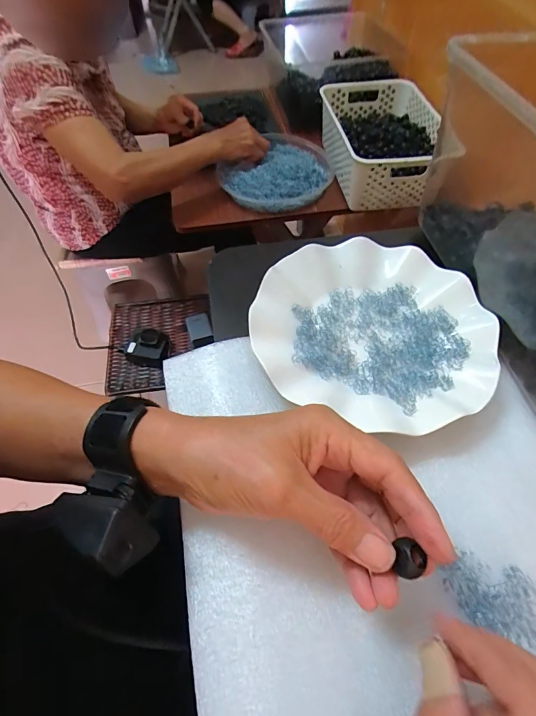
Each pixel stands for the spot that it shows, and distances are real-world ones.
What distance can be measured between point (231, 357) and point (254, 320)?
36 mm

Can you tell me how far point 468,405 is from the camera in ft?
0.821

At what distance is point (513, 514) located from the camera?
234 millimetres

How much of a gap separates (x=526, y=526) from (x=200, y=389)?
0.767ft

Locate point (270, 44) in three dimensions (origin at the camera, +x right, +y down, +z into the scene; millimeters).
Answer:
(14, -1554, 1862)

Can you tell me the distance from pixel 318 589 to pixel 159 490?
0.107 m

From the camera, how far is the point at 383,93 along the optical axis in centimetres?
84.7

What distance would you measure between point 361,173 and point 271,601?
2.264 ft

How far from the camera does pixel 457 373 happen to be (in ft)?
0.889

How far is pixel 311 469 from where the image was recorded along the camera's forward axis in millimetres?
193

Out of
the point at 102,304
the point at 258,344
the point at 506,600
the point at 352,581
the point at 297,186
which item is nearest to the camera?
the point at 352,581

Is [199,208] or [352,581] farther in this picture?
[199,208]

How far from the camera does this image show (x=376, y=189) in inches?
27.89

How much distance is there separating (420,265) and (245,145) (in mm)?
549

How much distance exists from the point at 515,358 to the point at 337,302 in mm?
139

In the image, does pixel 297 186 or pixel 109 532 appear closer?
pixel 109 532

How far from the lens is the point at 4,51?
0.574 metres

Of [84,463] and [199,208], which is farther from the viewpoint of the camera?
[199,208]

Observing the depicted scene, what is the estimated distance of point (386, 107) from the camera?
2.856 feet

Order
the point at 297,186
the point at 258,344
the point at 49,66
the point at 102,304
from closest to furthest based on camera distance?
the point at 258,344 → the point at 49,66 → the point at 297,186 → the point at 102,304

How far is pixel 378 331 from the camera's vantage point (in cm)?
30.7

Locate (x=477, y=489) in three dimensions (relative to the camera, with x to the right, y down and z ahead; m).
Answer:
(0.136, 0.085, 0.244)

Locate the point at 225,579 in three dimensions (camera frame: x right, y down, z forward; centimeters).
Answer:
(-2.5, 12.9, 22.0)
